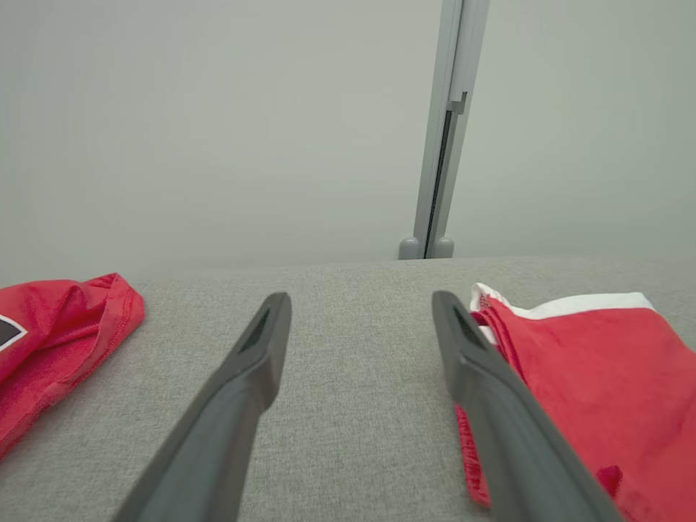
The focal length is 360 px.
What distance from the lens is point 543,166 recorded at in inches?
25.73

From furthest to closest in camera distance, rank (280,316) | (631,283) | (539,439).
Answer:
1. (631,283)
2. (280,316)
3. (539,439)

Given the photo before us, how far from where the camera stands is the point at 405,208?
68.0 cm

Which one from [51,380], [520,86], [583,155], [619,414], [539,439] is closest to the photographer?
[539,439]

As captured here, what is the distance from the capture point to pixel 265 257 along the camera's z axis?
2.287 ft

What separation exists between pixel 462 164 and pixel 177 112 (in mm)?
477

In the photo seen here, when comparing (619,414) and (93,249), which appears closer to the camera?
(619,414)

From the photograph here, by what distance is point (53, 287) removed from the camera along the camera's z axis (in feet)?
0.81

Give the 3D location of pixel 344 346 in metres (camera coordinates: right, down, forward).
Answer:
(-0.002, 0.061, 0.247)

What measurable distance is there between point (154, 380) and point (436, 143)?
0.56 metres

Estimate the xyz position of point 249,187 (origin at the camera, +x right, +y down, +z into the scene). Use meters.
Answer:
(-0.167, -0.126, 0.630)

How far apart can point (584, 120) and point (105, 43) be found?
77.0 centimetres

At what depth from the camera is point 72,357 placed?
24.3cm

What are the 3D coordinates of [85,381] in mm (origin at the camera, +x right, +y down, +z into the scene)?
(-163, 75, 223)

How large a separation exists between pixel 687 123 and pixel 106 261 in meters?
1.13

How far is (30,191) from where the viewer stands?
0.59 m

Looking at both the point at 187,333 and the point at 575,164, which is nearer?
the point at 187,333

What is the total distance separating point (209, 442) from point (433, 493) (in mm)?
139

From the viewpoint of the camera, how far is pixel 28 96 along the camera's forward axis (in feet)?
1.74

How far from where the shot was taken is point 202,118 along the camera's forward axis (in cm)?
57.0

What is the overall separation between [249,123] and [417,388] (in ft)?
1.68

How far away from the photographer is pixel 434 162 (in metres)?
0.64

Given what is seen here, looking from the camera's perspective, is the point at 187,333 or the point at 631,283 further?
the point at 631,283
